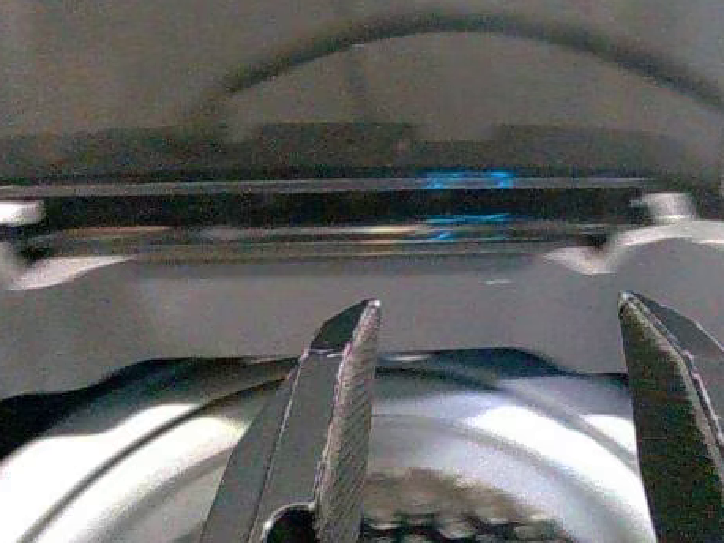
The point at x=374, y=258 appears at a camera distance of 33.4 cm.
The real-world distance between the point at x=691, y=95 and the point at x=374, y=258 is approximately 18.2 cm.
The distance from the camera to the point at x=519, y=422 is 41.3 cm.
Along the camera's viewing axis, the point at x=253, y=19 is 30.4 cm out.
